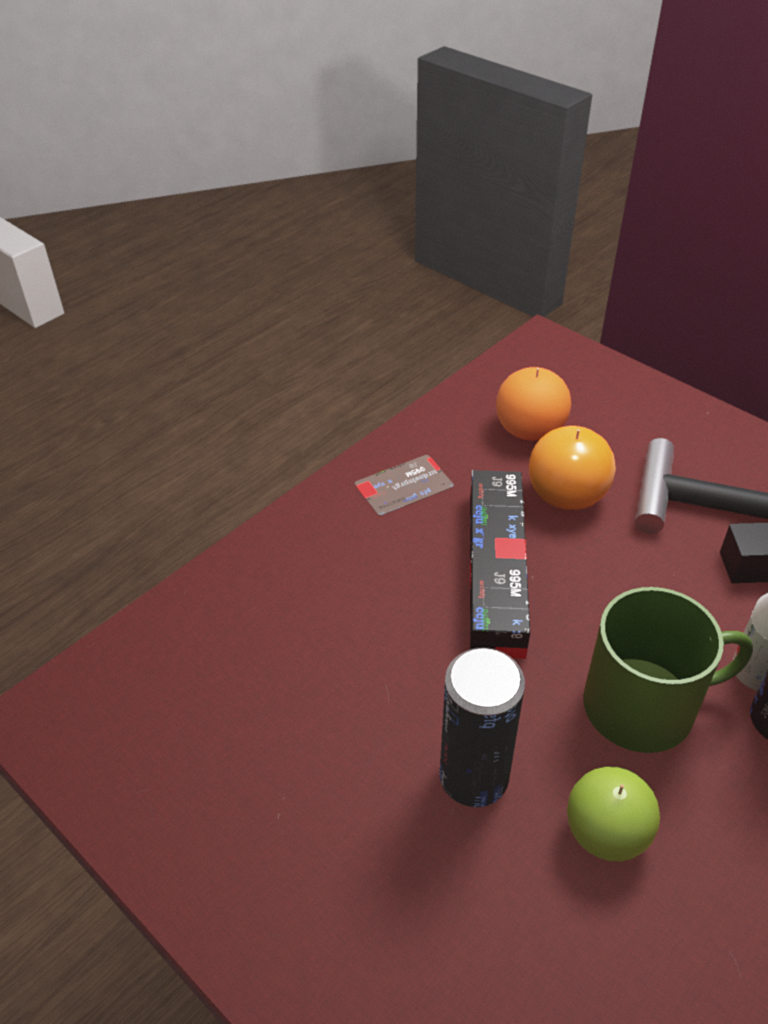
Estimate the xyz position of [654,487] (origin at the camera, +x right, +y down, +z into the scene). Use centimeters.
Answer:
(25.9, -2.3, 91.3)

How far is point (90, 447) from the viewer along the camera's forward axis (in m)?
2.216

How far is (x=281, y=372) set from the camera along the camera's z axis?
2407mm

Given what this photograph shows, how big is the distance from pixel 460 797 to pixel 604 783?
10.7cm

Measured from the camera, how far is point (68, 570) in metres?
1.952

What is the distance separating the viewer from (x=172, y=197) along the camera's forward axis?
305.3 centimetres

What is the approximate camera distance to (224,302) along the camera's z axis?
2630 millimetres

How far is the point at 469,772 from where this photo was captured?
0.675m

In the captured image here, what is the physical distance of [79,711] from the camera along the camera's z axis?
0.776m

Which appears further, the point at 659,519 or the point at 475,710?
the point at 659,519

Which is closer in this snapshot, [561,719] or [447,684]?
[447,684]

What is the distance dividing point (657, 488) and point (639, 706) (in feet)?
0.905

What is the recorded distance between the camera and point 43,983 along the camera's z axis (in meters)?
1.393

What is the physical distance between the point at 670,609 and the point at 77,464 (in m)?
1.711

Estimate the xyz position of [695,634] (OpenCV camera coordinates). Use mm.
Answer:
(242, 95, 742)

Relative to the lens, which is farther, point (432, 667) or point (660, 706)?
point (432, 667)

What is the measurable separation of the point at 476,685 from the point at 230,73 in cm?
269.8
